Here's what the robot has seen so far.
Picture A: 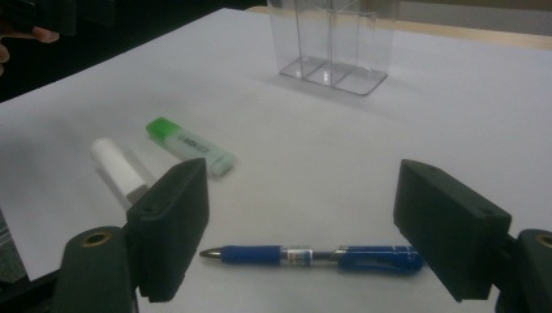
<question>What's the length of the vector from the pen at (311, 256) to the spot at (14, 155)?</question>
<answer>Approximately 35.3 cm.</answer>
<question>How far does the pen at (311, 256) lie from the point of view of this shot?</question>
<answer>The pen at (311, 256) sits about 17.4 cm away.</answer>
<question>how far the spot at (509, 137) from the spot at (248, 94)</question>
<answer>That's roughly 26.1 cm.</answer>
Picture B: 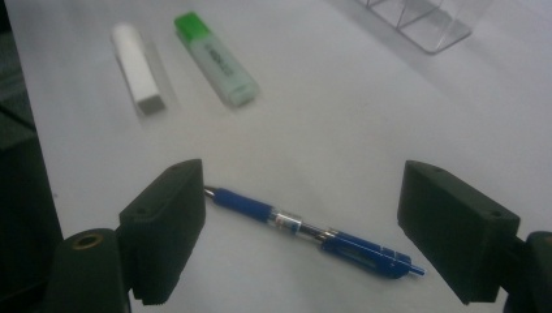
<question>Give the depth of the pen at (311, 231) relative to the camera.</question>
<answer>17.1 cm from the camera.</answer>
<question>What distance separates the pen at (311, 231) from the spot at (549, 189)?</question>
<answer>That's roughly 16.3 cm.</answer>
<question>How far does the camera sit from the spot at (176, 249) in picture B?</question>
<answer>7.3 cm, roughly.</answer>
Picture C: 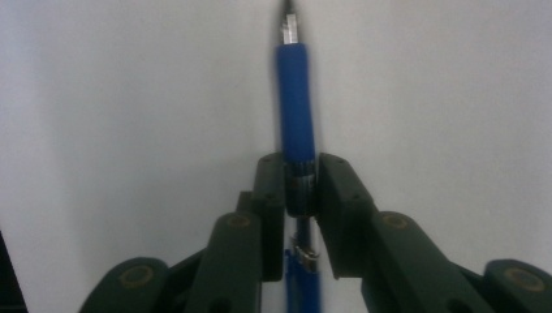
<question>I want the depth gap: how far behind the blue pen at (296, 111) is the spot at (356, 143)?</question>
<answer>The gap is 2.6 cm.</answer>
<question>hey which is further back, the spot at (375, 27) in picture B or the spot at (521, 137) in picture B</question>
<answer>The more distant is the spot at (375, 27) in picture B.</answer>
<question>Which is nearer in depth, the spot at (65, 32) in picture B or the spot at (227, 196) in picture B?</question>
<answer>Going with the spot at (227, 196) in picture B.</answer>
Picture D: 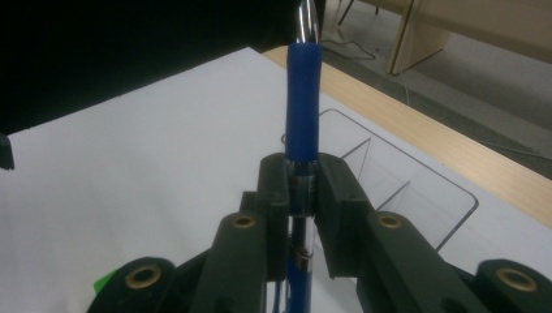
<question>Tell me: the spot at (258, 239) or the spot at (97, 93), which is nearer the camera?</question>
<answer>That's the spot at (258, 239).</answer>
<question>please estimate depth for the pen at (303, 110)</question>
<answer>Maybe 8.1 cm.</answer>
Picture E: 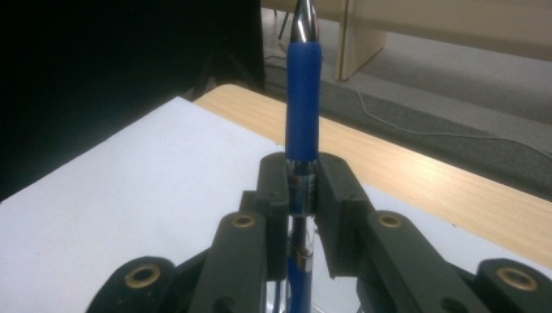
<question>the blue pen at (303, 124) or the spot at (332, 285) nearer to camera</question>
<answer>That's the blue pen at (303, 124).</answer>
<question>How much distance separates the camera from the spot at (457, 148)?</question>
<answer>130.1 cm, roughly.</answer>
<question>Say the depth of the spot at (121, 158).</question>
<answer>35.2 cm or so.</answer>
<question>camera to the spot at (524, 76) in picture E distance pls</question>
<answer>167.0 cm or so.</answer>
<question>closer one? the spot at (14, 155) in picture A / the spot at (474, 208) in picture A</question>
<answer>Closer: the spot at (474, 208) in picture A</answer>
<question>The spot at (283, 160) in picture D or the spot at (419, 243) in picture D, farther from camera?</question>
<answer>That's the spot at (283, 160) in picture D.</answer>
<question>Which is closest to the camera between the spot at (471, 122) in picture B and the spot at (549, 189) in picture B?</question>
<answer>The spot at (549, 189) in picture B, it seems.</answer>
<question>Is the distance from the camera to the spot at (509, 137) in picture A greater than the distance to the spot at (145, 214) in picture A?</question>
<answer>Yes</answer>
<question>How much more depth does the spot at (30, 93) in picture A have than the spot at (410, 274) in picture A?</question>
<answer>Just about 27.2 cm.</answer>
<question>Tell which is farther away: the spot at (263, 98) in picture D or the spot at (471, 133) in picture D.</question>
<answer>It's the spot at (471, 133) in picture D.</answer>
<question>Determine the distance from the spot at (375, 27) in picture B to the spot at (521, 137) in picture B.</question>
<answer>15.4 cm</answer>
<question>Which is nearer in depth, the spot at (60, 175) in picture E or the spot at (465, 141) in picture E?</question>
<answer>The closer one is the spot at (60, 175) in picture E.</answer>
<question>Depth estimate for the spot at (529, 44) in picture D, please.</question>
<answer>Estimated at 119.6 cm.</answer>
